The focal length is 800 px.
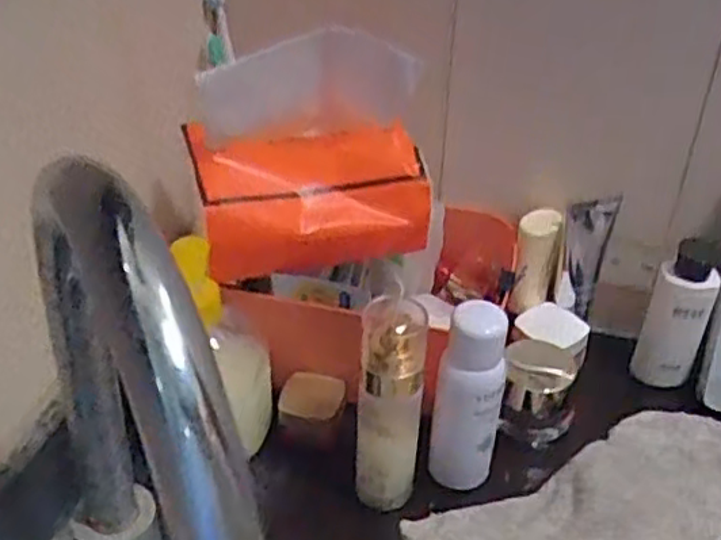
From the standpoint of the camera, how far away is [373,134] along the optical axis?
531mm

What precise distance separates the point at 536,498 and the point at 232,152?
0.996 feet

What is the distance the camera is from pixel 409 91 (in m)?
0.555

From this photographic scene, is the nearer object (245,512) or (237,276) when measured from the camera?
(245,512)

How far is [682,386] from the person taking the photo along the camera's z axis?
63.9cm

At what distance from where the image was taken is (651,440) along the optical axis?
56.5 cm

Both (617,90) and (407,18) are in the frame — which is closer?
(407,18)

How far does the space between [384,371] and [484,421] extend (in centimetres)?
9.3

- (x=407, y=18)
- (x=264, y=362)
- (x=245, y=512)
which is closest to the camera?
(x=245, y=512)

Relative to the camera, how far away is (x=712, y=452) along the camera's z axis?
0.571 m

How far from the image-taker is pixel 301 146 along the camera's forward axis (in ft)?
1.776

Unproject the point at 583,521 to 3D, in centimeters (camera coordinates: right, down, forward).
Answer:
(14.2, 16.1, 50.2)

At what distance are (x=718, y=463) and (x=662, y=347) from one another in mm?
101

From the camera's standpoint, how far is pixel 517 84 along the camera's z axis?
0.491 m

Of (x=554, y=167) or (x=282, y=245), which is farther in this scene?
(x=554, y=167)

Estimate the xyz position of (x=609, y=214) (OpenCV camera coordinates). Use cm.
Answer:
(20.7, -4.6, 65.1)

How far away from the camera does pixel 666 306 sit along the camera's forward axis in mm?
605

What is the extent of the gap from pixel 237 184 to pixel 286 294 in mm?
85

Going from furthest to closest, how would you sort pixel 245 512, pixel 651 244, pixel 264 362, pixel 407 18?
pixel 651 244 → pixel 264 362 → pixel 407 18 → pixel 245 512

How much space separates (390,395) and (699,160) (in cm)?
30.4

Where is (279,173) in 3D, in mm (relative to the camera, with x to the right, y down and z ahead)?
(-53, -64, 542)

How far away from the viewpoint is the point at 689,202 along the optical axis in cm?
61.8
